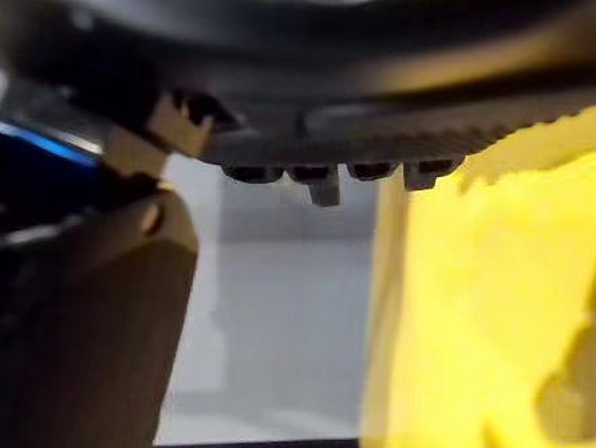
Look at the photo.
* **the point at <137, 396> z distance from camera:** 6cm.
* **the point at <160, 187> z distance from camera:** 6cm.
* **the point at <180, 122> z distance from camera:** 6cm.
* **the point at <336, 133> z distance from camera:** 7cm.
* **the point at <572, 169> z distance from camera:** 14cm.
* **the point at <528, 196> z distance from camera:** 16cm.
